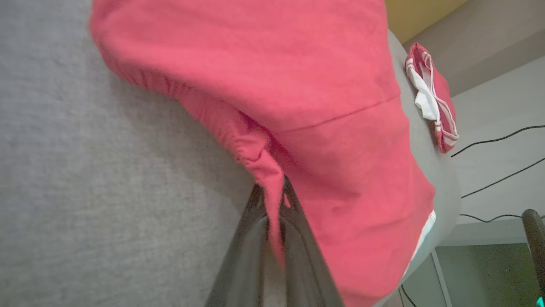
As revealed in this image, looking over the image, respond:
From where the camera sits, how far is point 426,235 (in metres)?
0.26

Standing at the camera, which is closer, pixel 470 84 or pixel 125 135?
pixel 125 135

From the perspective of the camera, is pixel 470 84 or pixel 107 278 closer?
pixel 107 278

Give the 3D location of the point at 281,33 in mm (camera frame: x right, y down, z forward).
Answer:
(4, -56, 90)

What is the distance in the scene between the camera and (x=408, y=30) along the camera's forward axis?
67.2cm

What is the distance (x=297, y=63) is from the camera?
91 mm

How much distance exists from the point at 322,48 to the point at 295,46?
0.045ft

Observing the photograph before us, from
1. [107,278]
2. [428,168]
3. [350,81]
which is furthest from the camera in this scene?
[428,168]

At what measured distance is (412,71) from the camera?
35.3 cm

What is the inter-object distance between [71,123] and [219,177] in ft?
0.20

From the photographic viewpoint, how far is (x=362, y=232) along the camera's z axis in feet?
0.42

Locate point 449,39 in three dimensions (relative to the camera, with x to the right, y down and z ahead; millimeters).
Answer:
(572, -397, 641)

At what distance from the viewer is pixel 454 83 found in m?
0.71

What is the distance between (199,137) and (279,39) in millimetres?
58

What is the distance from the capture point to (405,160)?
14.7 cm

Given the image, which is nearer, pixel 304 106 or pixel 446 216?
pixel 304 106

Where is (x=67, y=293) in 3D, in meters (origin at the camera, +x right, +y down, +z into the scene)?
(-0.068, 0.044, 0.065)

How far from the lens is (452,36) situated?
0.63 m

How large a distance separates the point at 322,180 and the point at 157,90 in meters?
0.09

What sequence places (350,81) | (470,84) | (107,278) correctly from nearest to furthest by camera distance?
(107,278), (350,81), (470,84)

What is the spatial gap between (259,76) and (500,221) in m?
0.97

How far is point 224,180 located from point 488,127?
3.603 ft

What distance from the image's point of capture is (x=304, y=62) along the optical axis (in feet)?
0.30
